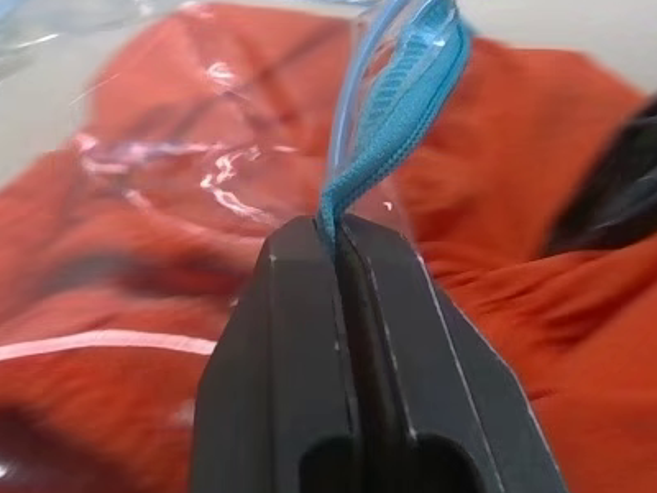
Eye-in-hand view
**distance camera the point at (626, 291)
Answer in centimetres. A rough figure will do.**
13 centimetres

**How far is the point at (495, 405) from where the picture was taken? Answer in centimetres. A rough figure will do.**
6 centimetres

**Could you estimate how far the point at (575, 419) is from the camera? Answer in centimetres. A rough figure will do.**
10 centimetres

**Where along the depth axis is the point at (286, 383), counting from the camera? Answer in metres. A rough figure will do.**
0.06 metres

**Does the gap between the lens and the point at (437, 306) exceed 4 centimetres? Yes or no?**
yes

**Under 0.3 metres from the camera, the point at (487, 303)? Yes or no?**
yes

